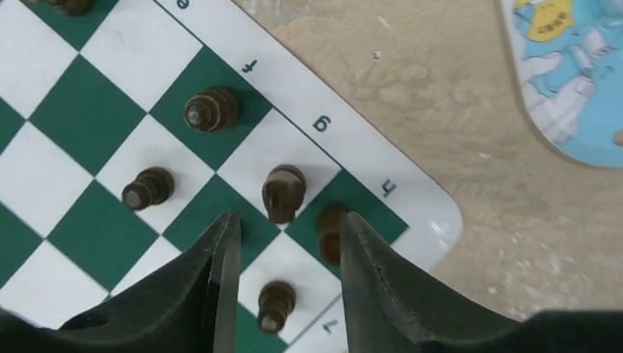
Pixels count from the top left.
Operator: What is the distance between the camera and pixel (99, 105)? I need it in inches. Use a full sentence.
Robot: From where the picture was taken, pixel (99, 105) is about 8.2 in away.
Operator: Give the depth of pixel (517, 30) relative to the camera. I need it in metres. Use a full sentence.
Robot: The range from the camera to pixel (517, 30) is 0.197 m.
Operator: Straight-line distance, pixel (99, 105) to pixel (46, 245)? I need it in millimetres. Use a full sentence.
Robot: Pixel (99, 105) and pixel (46, 245) are 67 mm apart.
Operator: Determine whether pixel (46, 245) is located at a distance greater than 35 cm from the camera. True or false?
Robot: False.
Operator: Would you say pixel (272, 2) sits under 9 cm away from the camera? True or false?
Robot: False.
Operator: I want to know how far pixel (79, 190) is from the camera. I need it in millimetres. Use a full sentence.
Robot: Pixel (79, 190) has a depth from the camera of 216 mm.
